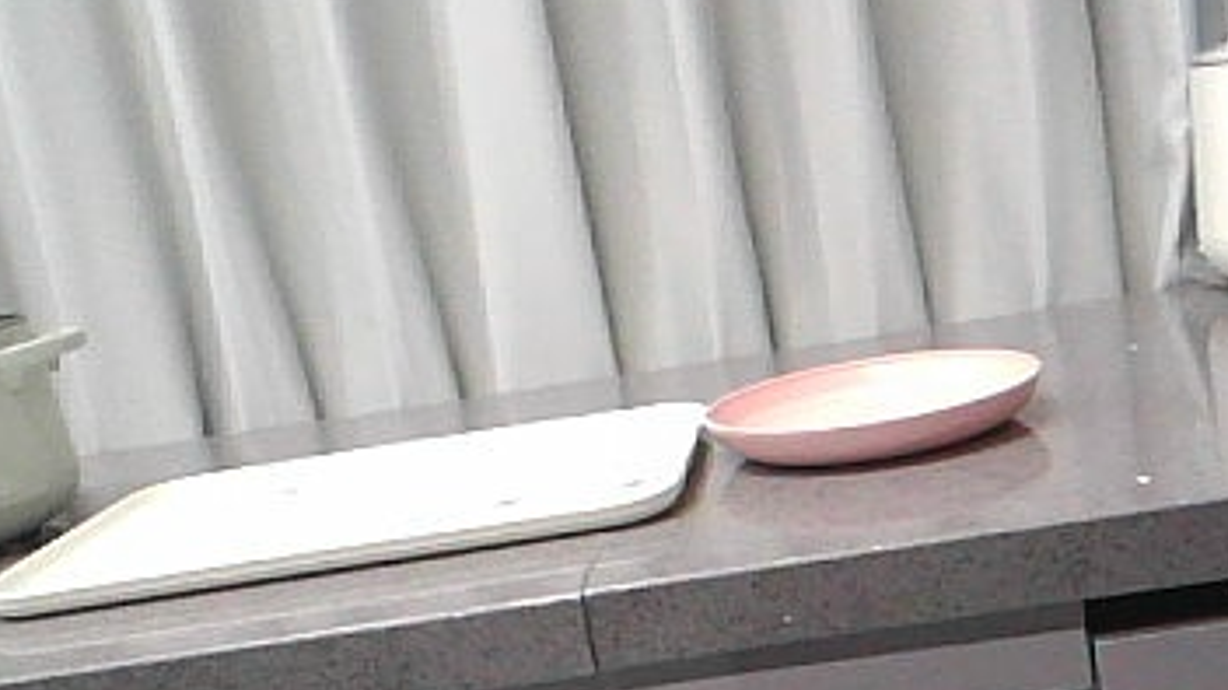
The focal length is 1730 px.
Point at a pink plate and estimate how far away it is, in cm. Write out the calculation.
Position in the image: (897, 404)
Edge pixels: (710, 436), (1035, 382)
Size in pixels = √((1035 − 710)² + (436 − 382)²) = 329 px
Real size ≈ 18.9 cm
Depth = focal length × real size / size in pixels = 1730 × 18.9 / 329 = 99.4 cm
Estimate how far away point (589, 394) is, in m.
1.392
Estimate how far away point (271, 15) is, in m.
1.360
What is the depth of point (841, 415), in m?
1.038
